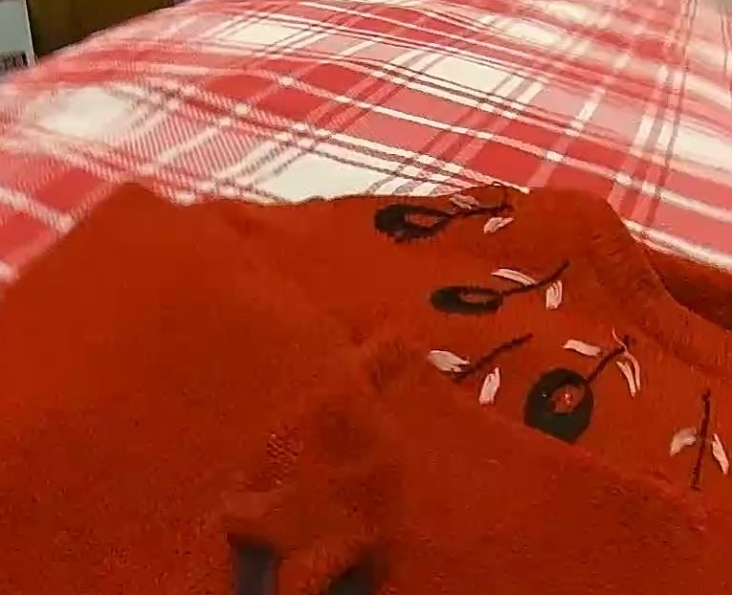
line length the sleeve seen at 111,404 to the small red knit sweater seen at 618,566 = 12.9 cm
real distance the surface at 427,42 to the surface at 510,415 = 34.0 cm
the surface at 609,251 camera distance = 19.8 cm
the small red knit sweater seen at 618,566 depth (from camera) = 11.5 cm
the sleeve seen at 111,404 camera depth = 13.4 cm
Euclidean the surface at 1,33–the surface at 300,481 = 185.3 cm
